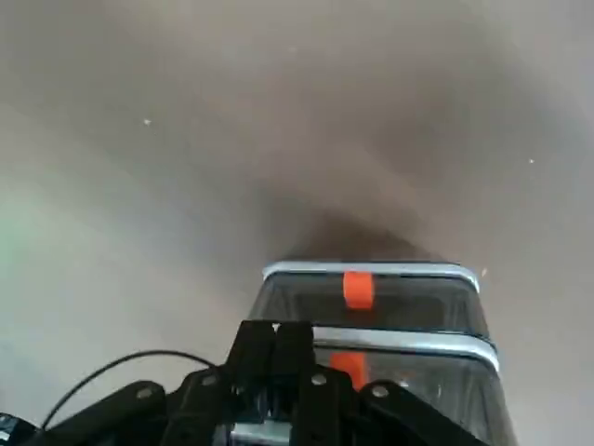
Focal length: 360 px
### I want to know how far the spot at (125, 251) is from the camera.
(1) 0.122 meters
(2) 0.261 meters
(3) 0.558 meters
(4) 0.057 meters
2

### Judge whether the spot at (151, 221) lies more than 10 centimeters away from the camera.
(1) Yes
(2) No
1

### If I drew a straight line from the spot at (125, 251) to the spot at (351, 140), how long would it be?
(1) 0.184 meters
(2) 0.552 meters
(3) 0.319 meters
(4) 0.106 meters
1

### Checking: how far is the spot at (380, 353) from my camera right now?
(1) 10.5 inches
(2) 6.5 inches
2

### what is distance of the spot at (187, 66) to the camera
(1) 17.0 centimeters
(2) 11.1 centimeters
1

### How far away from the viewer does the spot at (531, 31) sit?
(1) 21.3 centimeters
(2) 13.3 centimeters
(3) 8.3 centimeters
2

